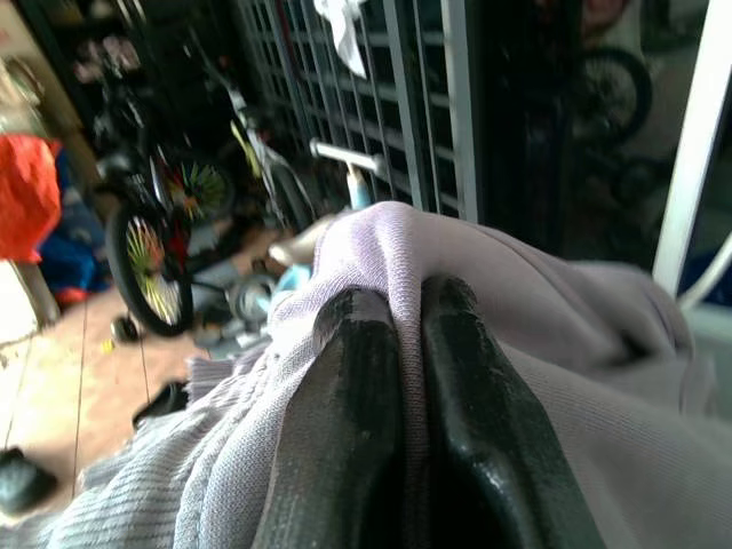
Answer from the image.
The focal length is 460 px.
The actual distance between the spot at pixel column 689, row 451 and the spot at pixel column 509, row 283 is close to 5 centimetres.
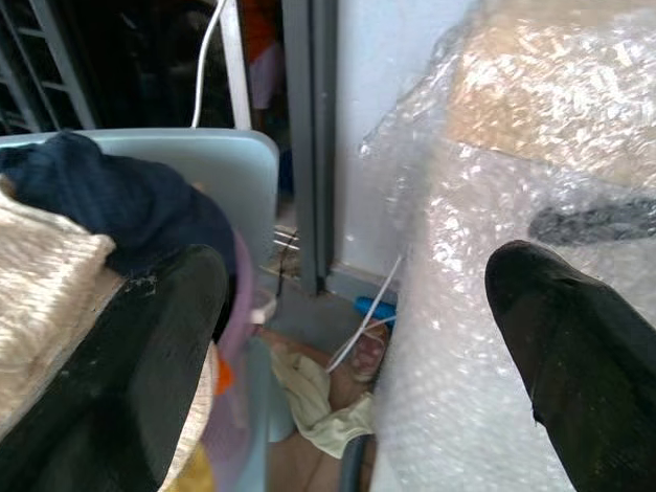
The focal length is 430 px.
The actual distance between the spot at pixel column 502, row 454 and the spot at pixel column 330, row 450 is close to 68 centimetres.
